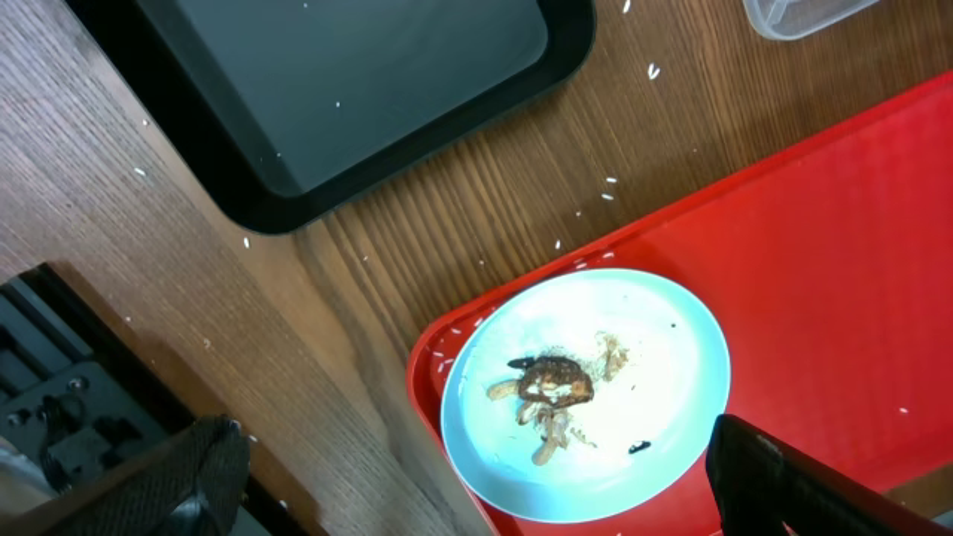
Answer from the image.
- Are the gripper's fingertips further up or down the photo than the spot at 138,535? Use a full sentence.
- In the photo, the gripper's fingertips appear further up.
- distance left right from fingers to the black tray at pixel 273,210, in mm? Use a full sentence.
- Centering the tool tip on the black tray at pixel 273,210 calls for a sideways translation of 102 millimetres left.
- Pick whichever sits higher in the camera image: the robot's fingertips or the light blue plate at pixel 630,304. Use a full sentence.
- In the camera image, the light blue plate at pixel 630,304 appears higher than the robot's fingertips.
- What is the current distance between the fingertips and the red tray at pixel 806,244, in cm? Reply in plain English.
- Straight-line range from the fingertips to the red tray at pixel 806,244: 30.0 centimetres.
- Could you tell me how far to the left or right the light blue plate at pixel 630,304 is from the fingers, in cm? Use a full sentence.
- Laterally, the light blue plate at pixel 630,304 lies away from the gripper tips by 9.3 centimetres right.
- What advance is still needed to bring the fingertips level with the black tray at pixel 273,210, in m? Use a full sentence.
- The approach-axis offset between the TCP and the black tray at pixel 273,210 is 0.160 metres.
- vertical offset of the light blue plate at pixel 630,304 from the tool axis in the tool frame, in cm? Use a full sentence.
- The up/down move of the end effector in its own frame that lines it up with the light blue plate at pixel 630,304 is 7.6 centimetres down.
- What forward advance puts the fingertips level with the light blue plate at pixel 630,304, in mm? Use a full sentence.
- For the fingertips to be even with the light blue plate at pixel 630,304, the arm must advance 183 millimetres.
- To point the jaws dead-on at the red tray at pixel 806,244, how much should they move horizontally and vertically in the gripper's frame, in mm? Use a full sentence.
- Aligning the claw with the red tray at pixel 806,244 in gripper coordinates takes 209 millimetres right and 48 millimetres down.
